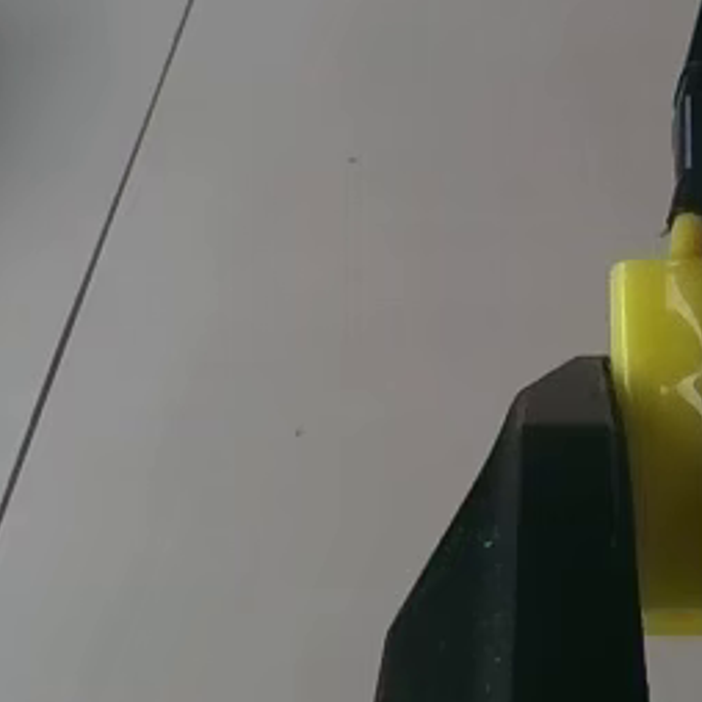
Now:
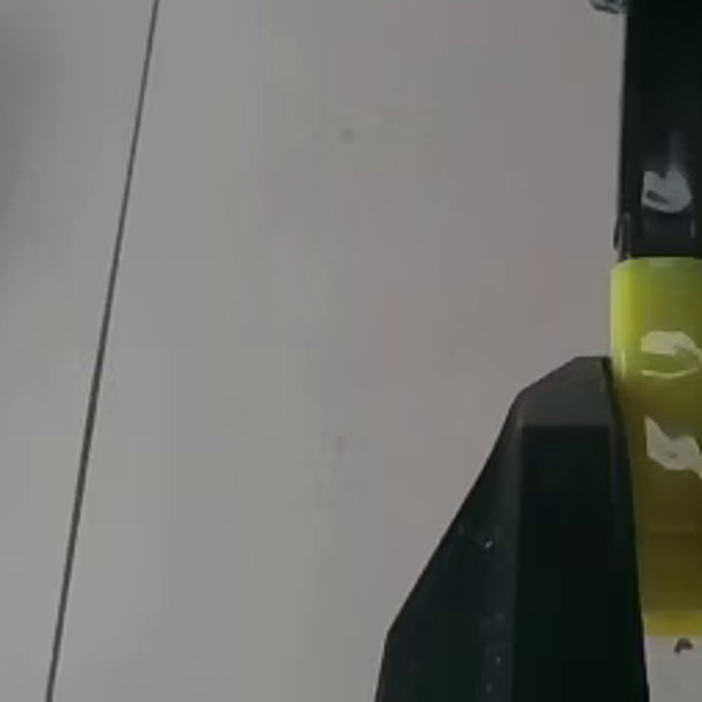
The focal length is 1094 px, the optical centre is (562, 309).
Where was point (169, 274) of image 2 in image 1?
[157, 248]
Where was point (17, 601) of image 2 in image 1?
out of view
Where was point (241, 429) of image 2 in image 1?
[203, 402]
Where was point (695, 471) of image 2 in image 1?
moved
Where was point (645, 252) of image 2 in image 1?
moved
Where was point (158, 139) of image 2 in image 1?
[169, 123]
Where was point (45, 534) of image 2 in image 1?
out of view
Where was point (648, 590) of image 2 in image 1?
on the gripper
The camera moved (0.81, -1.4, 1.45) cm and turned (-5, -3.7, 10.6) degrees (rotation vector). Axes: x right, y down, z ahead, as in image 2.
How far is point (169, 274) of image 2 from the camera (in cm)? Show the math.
In image 1: (157, 248)
Lens distortion: small
With the camera's turn undone = (157, 248) rotated by (5, 3.7, -10.6) degrees = (220, 223)
Shift in x = 220 - 169 = 51 px
Pixels from centre = 220 - 562 = -342 px
Depth = (focal length * move right - pixels from centre * move ahead) / shift = (1094 * 0.81 - (-342) * 1.45) / 51 = (886.14 - (-495.9)) / 51 = 1382.04 / 51 = 27.1 cm
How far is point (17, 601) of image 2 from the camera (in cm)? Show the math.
In image 1: out of view, so can't triangulate
Estimated depth: about 23.7 cm
